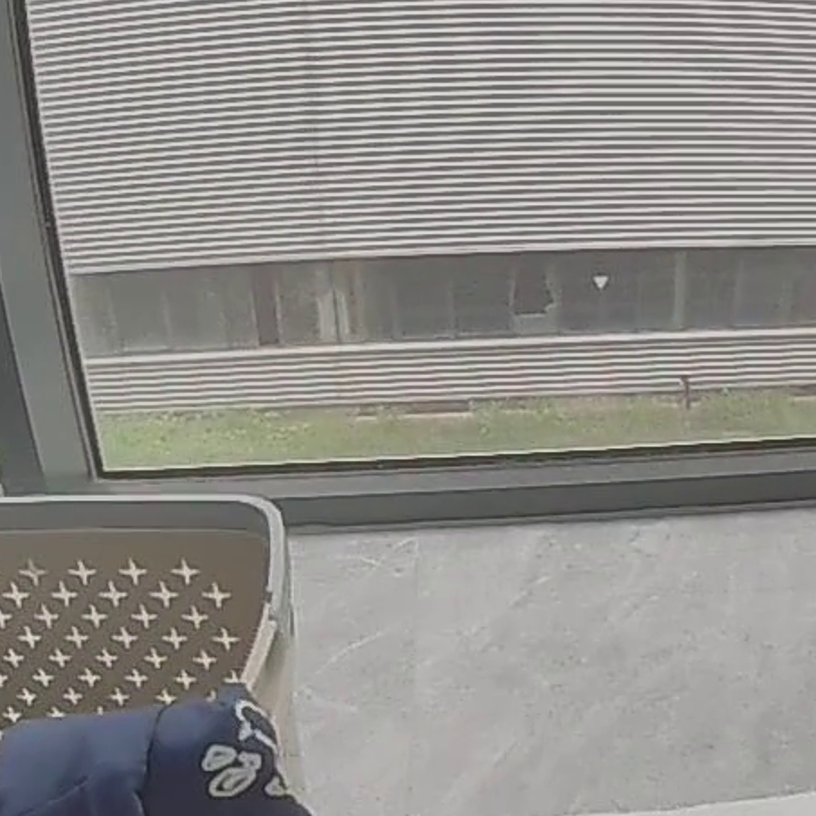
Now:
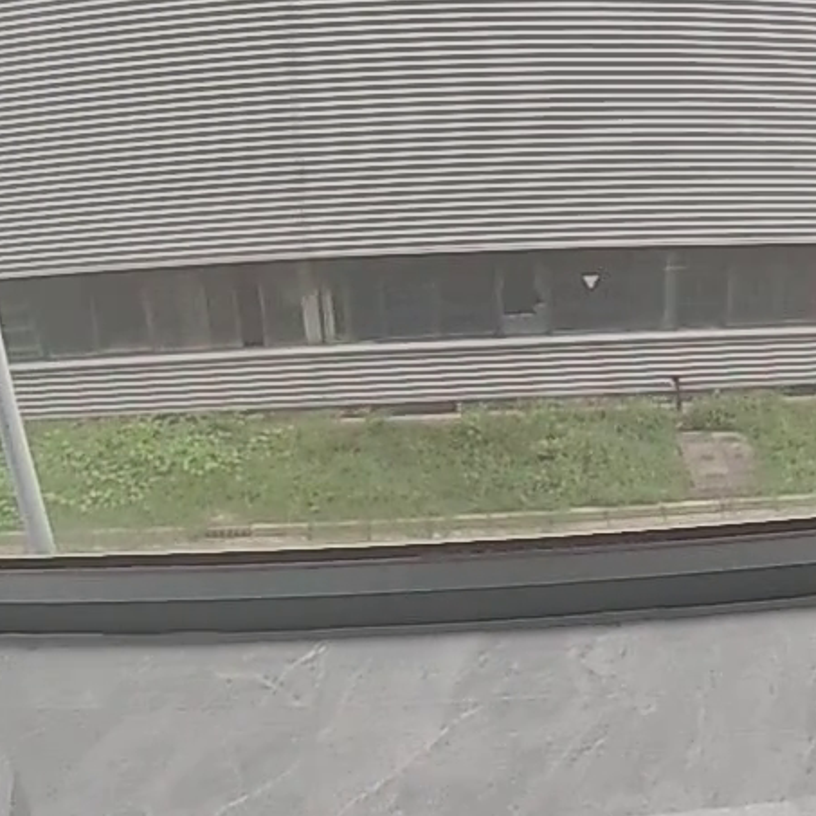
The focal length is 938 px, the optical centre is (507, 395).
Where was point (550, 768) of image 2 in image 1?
[612, 618]
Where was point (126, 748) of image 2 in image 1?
hidden
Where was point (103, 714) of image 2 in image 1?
hidden
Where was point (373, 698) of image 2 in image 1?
[462, 572]
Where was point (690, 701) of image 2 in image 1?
[723, 573]
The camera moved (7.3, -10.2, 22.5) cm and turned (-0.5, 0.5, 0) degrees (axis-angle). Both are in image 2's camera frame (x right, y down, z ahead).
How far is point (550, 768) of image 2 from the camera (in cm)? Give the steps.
Same point in image 1: (612, 618)
Lens distortion: too large to triangulate
Depth by eye ≈ 85.8 cm
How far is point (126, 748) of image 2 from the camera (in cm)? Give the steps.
Same point in image 1: hidden, so can't triangulate
Depth by eye ≈ 87.6 cm
